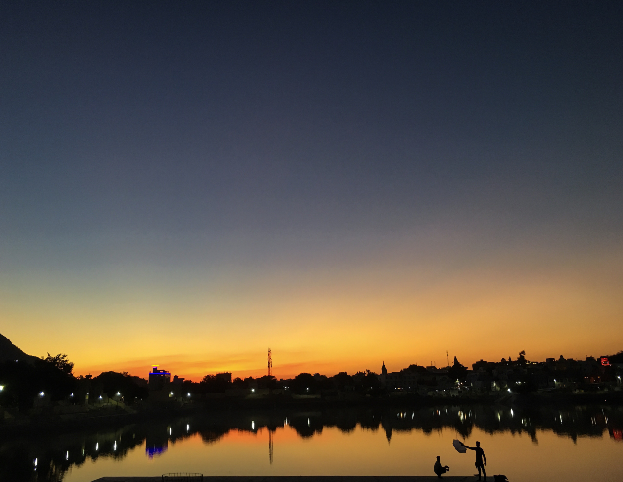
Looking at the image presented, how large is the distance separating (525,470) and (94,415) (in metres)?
68.8

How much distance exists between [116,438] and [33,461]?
73.7 feet

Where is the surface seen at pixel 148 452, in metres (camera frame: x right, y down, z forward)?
(-19.25, 24.90, 50.59)

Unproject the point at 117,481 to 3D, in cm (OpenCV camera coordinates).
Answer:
(-1081, 1337, 2388)

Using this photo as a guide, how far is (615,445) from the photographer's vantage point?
150 feet

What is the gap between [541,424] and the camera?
218 feet

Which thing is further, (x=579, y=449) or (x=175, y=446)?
(x=175, y=446)

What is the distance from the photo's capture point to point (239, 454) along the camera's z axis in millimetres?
49469

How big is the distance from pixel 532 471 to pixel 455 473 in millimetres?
6878

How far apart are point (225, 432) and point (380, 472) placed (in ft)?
139

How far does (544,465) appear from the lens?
1465 inches

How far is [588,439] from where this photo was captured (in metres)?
50.0

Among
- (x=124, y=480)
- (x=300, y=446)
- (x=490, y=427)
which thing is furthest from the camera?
(x=490, y=427)

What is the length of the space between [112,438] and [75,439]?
5452 millimetres

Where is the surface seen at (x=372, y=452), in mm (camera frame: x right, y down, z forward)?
(6901, 23921, 48500)

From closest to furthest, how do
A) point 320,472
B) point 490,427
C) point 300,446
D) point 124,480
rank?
1. point 124,480
2. point 320,472
3. point 300,446
4. point 490,427

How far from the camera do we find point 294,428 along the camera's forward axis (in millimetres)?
76938

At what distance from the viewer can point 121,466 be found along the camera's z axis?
4134cm

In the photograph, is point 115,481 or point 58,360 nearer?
point 115,481

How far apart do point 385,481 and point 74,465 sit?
31.8m

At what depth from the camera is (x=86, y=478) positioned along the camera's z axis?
35.0m

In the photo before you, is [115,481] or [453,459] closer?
[115,481]

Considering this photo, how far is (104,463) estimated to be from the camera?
4212 cm
